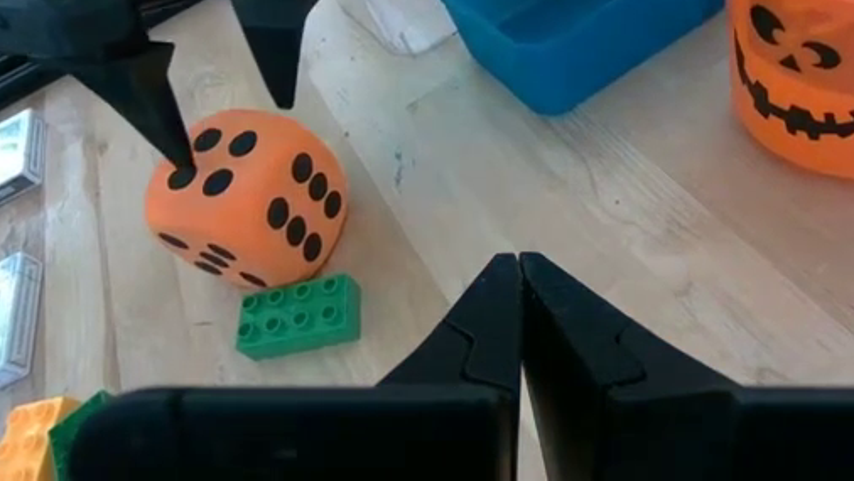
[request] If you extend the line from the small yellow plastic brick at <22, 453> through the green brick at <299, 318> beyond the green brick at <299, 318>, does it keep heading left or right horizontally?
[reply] right
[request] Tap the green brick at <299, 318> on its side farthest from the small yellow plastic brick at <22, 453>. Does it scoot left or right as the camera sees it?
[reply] left
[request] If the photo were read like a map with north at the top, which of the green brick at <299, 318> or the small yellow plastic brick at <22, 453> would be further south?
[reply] the small yellow plastic brick
